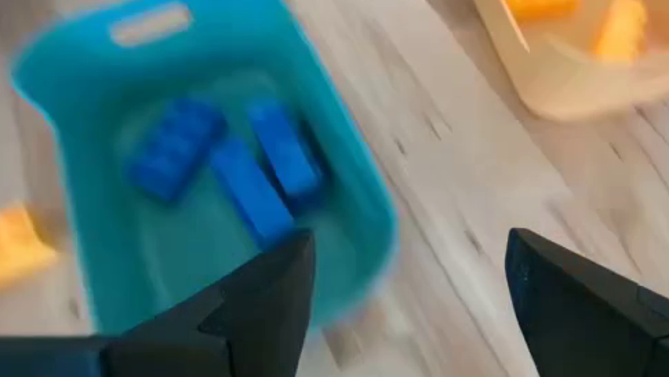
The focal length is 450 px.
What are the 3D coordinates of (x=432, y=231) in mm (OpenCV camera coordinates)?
(60, 26, 267)

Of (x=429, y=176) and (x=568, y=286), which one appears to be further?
(x=429, y=176)

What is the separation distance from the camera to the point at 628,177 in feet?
0.885

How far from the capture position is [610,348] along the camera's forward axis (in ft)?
0.210

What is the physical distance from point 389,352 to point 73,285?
7.34 inches

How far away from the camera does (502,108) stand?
0.298 meters

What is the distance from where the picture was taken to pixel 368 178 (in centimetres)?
20.7

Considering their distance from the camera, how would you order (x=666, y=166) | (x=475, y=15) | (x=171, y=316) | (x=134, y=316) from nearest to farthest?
(x=171, y=316) < (x=134, y=316) < (x=666, y=166) < (x=475, y=15)

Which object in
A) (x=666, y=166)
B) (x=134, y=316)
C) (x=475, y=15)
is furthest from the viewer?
(x=475, y=15)

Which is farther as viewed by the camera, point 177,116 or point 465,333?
point 177,116

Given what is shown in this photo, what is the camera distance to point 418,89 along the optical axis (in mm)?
309

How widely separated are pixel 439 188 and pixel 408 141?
3.9 centimetres

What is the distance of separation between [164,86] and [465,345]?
0.807 ft

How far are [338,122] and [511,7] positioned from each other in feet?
0.585

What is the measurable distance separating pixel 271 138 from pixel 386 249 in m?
0.111

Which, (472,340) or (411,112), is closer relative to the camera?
(472,340)

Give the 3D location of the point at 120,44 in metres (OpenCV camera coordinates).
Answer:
(-0.125, -0.084, 0.268)

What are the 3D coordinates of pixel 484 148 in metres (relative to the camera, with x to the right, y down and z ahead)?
(0.100, -0.027, 0.287)

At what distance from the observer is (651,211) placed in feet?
0.852

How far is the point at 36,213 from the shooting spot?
0.283 meters

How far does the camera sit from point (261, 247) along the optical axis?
10.16 inches

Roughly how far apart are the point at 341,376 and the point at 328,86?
0.497ft

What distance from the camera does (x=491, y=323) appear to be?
0.243m
